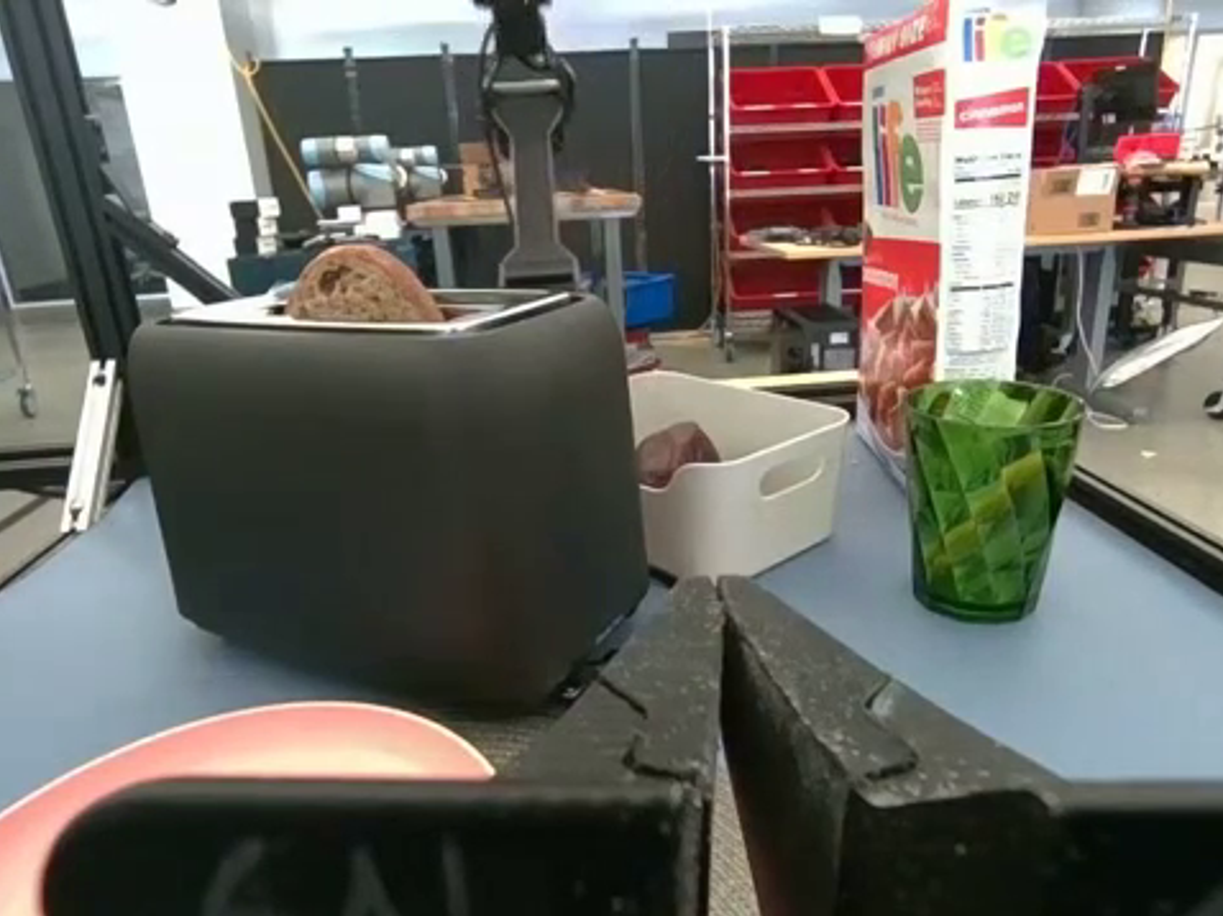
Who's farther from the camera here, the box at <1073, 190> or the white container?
box

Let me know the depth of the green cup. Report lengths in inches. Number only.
15.3

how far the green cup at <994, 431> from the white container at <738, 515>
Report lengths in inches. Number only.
5.5

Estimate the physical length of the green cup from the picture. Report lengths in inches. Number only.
5.1

